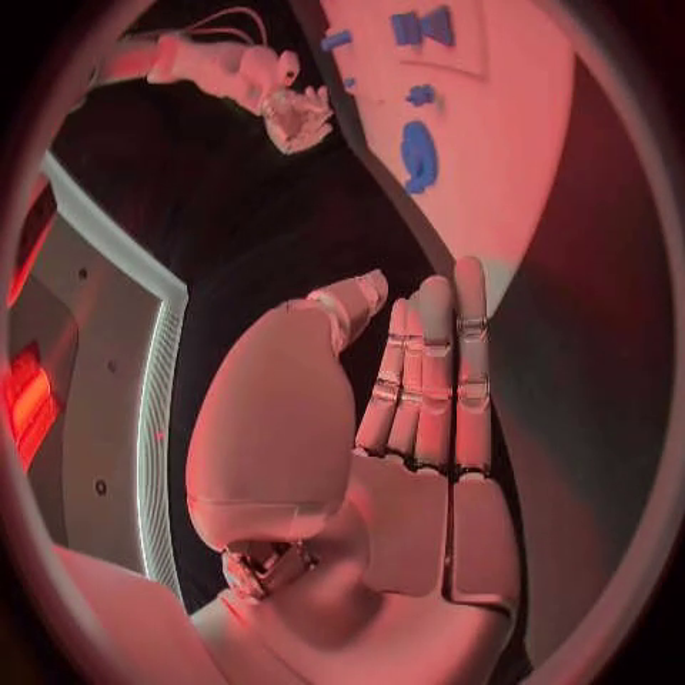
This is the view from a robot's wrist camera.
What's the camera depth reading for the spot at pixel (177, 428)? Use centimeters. 98.8 centimetres
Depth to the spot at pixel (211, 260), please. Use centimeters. 125.6 centimetres
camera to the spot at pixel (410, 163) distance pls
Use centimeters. 17.8 centimetres
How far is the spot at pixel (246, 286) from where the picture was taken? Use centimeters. 99.8 centimetres
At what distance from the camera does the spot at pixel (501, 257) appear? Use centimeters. 12.3 centimetres
